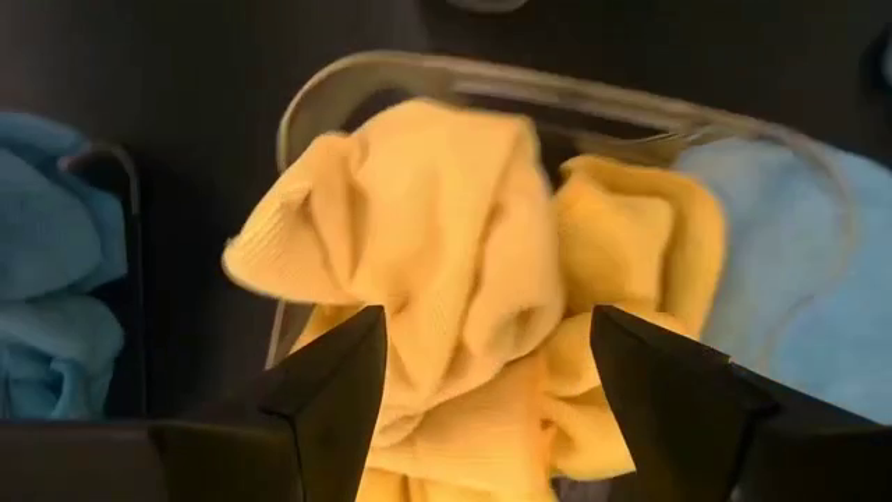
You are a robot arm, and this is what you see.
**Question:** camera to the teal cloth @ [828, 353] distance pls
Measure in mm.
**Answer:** 212

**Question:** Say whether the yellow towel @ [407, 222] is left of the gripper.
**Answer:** Yep

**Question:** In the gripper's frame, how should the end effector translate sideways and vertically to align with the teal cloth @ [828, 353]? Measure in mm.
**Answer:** right: 169 and down: 60

